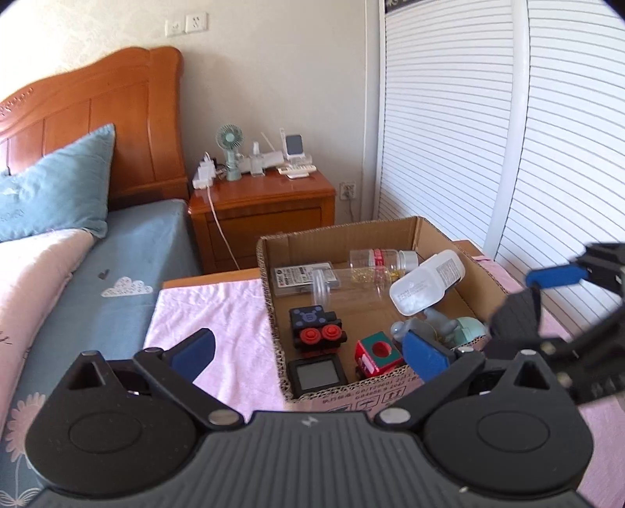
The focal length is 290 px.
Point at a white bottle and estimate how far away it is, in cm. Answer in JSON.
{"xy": [428, 287], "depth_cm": 28.3}
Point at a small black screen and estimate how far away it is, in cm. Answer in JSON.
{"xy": [317, 376], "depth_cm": 26.5}
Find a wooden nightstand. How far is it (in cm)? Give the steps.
Location: (262, 203)
Edges: (193, 235), (335, 199)
Span in the image = sqrt((335 - 193)**2 + (235 - 199)**2) = 146 px
Actual span ~ 48.1 cm
Depth = focal length * actual span / span in the image = 290 * 48.1 / 146 = 95.5 cm
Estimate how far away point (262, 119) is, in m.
1.105
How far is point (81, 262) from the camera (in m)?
0.625
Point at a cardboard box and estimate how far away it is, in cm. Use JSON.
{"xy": [344, 235], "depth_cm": 41.7}
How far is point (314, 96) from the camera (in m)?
1.107
